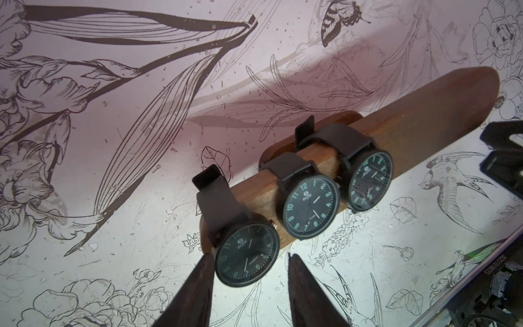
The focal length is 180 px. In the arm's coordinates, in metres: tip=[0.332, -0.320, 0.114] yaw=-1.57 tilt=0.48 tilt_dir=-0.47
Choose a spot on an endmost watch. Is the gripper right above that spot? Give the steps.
Endmost watch: pixel (247, 253)
Going straight down, the gripper lands at: (250, 257)
Error right in the image ≈ -0.001 m
Error up in the image ≈ 0.003 m
Image right, in the arm's axes = (cos(yaw), sin(yaw)) = (cos(-1.57), sin(-1.57)) = (0.001, -1.000)
Image up, in the arm's axes = (-sin(yaw), cos(yaw)) = (1.000, 0.001)
Move = error right * image right + error up * image up = -0.001 * (0.001, -1.000) + 0.003 * (1.000, 0.001) = (0.003, 0.001) m
Target = tip + move = (0.332, -0.320) + (0.003, 0.001) = (0.335, -0.319) m
Length of the move = sqrt(0.003^2 + 0.001^2) = 0.003 m
Lined up (within 0.02 m)? 0.003 < 0.02, so yes
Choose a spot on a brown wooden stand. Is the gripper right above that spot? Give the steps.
Brown wooden stand: pixel (424, 113)
Going straight down, the gripper lands at: (250, 257)
Error right in the image ≈ 0.129 m
Error up in the image ≈ 0.081 m
Image right, in the arm's axes = (cos(yaw), sin(yaw)) = (cos(-1.57), sin(-1.57)) = (0.001, -1.000)
Image up, in the arm's axes = (-sin(yaw), cos(yaw)) = (1.000, 0.001)
Move = error right * image right + error up * image up = 0.129 * (0.001, -1.000) + 0.081 * (1.000, 0.001) = (0.081, -0.129) m
Target = tip + move = (0.332, -0.320) + (0.081, -0.129) = (0.413, -0.449) m
Length of the move = sqrt(0.081^2 + (-0.129)^2) = 0.152 m
Lined up (within 0.02 m)? 0.152 >= 0.02, so no
